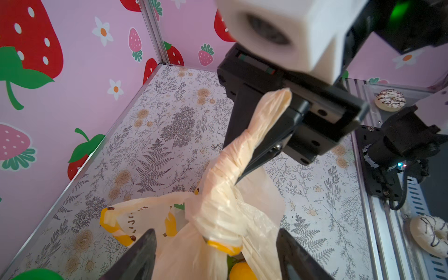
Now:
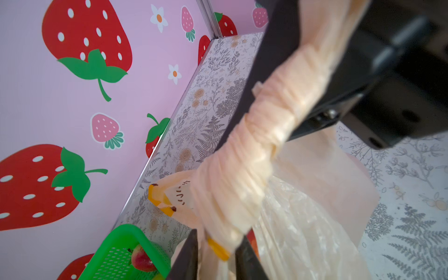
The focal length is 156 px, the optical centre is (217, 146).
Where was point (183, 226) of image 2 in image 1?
[115, 260]
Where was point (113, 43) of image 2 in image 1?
[37, 44]
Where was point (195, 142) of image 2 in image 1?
[136, 164]
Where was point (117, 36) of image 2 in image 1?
[46, 38]
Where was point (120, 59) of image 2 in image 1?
[46, 63]
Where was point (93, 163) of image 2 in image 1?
out of view
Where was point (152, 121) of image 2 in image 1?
[81, 137]
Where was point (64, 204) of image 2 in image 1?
out of view
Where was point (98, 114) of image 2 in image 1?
[1, 124]
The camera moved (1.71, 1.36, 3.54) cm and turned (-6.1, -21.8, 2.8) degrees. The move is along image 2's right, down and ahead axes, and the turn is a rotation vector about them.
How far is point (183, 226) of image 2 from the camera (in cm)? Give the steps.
In image 1: (115, 260)
Lens distortion: small, but non-square pixels can throw off triangulation
Depth by eye ≈ 37.3 cm
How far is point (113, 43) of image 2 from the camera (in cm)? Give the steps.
In image 1: (37, 44)
Lens distortion: small, but non-square pixels can throw off triangulation
Depth by eye ≈ 39.2 cm
